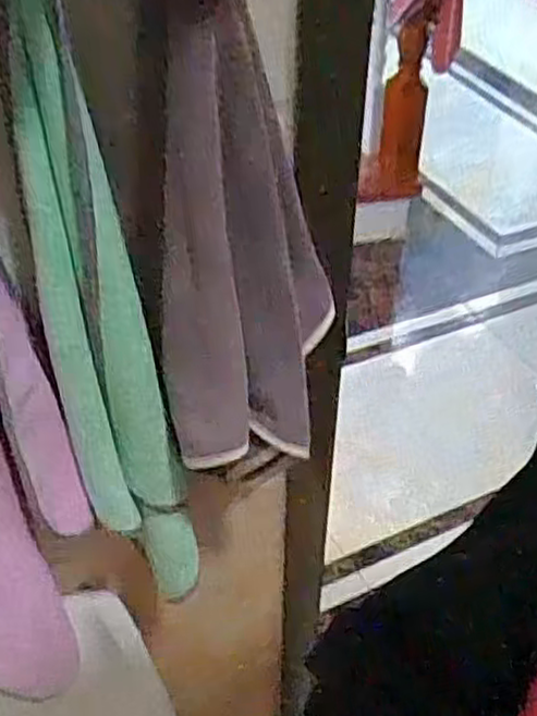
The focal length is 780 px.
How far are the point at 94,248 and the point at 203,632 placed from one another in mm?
467

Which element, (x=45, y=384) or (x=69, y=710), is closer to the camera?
(x=45, y=384)

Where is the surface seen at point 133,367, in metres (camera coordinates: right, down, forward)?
(-0.081, 0.010, 0.504)

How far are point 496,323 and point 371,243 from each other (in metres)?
0.14

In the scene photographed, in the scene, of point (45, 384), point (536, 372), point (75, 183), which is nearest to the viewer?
point (75, 183)

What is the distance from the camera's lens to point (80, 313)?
473mm

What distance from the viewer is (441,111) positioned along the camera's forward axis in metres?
0.58

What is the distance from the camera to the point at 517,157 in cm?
63.5

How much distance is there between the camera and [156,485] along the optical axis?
20.58 inches

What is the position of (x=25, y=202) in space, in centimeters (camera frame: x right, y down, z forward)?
(-11.7, -7.0, 42.9)

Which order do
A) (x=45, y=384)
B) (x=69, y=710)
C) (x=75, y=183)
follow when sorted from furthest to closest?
(x=69, y=710) → (x=45, y=384) → (x=75, y=183)

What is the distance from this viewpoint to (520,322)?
676 mm

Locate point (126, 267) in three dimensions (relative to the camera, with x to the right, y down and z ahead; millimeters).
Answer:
(-77, -46, 476)

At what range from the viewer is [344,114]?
0.53 metres

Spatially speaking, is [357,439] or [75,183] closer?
[75,183]

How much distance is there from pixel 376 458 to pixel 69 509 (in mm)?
319

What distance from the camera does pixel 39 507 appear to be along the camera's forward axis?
480 millimetres

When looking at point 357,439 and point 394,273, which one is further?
point 357,439

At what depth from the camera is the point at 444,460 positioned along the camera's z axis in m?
0.74

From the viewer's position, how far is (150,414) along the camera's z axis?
0.52 meters

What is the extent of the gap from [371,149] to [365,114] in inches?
1.23

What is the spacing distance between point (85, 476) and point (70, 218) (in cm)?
15.6

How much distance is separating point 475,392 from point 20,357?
403mm
